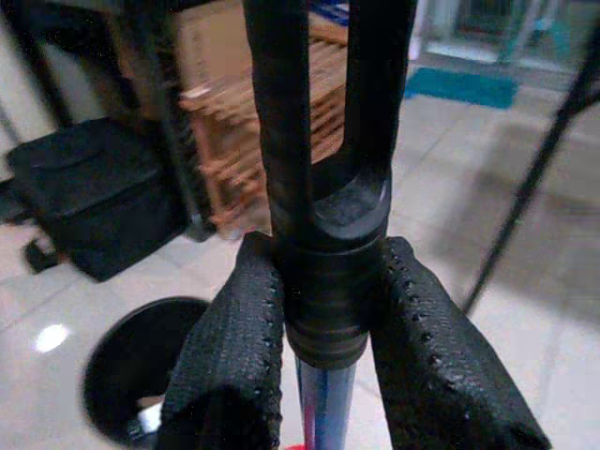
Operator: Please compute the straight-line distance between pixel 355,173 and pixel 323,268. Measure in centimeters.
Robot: 1.9
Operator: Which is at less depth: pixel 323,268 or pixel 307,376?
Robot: pixel 323,268
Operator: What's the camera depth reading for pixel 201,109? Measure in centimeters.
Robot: 85.7
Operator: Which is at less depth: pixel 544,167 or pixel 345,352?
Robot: pixel 345,352
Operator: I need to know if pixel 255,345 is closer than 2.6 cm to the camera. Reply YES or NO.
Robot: NO
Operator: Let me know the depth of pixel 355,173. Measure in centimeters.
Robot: 7.4
